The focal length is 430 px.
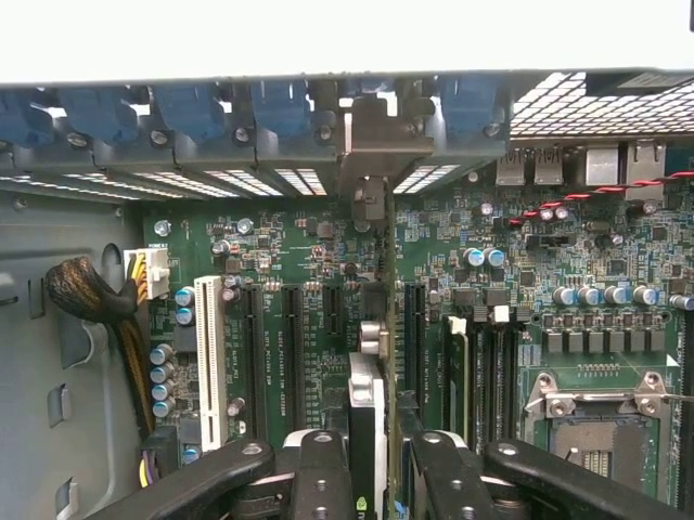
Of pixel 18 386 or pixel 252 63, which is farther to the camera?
pixel 18 386

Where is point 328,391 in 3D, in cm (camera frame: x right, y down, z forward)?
(-0.9, 6.5, 21.9)

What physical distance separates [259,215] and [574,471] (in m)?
0.168

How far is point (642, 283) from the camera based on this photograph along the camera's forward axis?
21.5 centimetres

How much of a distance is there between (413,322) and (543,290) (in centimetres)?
6.8

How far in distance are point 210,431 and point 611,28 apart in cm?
21.5

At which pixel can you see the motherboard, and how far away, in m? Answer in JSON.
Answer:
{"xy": [271, 244], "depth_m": 0.215}

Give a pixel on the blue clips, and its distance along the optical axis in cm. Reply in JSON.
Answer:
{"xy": [282, 108], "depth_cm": 9.2}

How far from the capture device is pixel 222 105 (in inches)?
3.92

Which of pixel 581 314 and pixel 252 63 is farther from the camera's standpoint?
pixel 581 314

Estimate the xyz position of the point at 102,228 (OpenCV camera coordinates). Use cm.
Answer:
(-11.0, -1.7, 19.2)

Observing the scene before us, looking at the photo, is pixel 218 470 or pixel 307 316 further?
pixel 307 316

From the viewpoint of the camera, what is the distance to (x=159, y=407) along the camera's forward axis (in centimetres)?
21.5

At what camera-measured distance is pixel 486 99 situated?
0.294 ft

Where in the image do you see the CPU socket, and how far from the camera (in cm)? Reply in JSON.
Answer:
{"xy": [591, 432], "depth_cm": 21.9}

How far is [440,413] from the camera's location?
0.219 metres

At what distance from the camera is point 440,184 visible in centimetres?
16.9

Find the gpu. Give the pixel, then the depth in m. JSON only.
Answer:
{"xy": [370, 417], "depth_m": 0.139}

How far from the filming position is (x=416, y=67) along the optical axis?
6.3 cm

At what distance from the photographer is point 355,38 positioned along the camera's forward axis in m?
0.062

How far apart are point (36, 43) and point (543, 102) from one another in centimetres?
12.8
